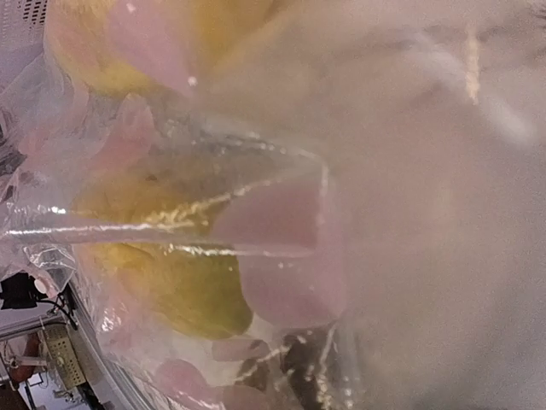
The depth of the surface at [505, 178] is 48 mm.
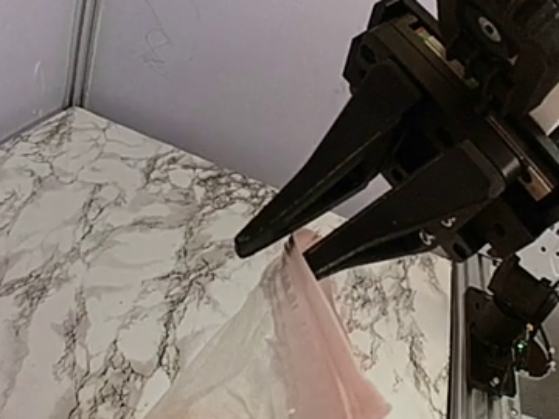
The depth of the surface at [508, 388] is 589 mm.
